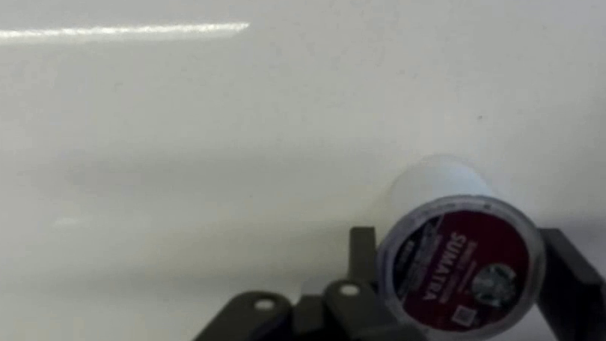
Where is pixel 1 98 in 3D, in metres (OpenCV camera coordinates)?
(-0.105, -0.025, 0.206)

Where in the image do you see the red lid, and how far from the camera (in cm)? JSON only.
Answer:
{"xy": [450, 290], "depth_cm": 15.7}

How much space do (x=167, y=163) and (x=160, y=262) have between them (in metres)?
0.043

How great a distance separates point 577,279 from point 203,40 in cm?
13.6

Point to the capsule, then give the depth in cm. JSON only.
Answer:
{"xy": [457, 256], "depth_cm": 15.4}

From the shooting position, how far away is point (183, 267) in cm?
22.4

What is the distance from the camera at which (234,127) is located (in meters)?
0.200

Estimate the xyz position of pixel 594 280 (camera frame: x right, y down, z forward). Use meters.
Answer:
(0.069, 0.026, 0.124)

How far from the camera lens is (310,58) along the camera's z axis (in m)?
0.187

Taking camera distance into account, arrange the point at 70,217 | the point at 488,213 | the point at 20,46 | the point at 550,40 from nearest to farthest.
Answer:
the point at 488,213 < the point at 550,40 < the point at 20,46 < the point at 70,217

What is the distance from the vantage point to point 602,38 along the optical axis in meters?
0.174

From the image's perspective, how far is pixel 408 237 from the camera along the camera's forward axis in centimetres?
15.4

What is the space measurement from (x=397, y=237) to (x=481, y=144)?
59 millimetres

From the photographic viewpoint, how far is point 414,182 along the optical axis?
0.178 m

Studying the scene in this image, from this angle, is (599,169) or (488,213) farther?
(599,169)

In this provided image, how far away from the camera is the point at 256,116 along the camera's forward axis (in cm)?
19.7

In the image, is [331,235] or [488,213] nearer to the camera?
[488,213]

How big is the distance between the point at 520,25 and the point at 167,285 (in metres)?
0.165

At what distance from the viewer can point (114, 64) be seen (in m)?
0.196
